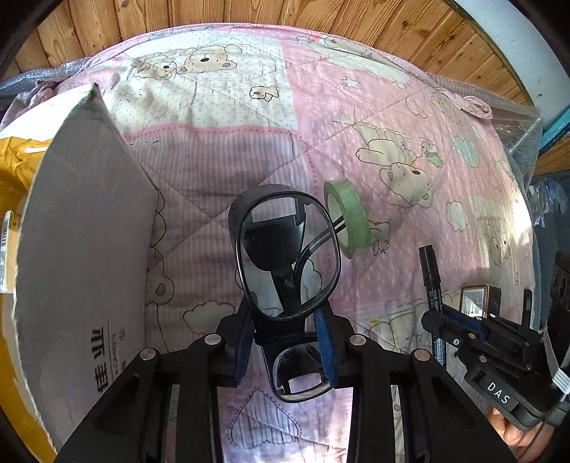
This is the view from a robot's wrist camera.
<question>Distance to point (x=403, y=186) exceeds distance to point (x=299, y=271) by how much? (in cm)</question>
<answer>Around 10.7 cm deeper.</answer>
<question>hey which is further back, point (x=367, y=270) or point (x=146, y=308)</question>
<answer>The more distant is point (x=367, y=270).</answer>
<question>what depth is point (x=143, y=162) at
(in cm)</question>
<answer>16.1 cm from the camera.</answer>
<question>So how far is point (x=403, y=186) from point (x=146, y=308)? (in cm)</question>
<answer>Close to 27.8 cm.</answer>
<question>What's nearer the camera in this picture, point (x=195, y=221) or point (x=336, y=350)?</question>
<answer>The closer one is point (x=336, y=350).</answer>
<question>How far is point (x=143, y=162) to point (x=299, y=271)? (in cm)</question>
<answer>Somewhere around 17.2 cm.</answer>
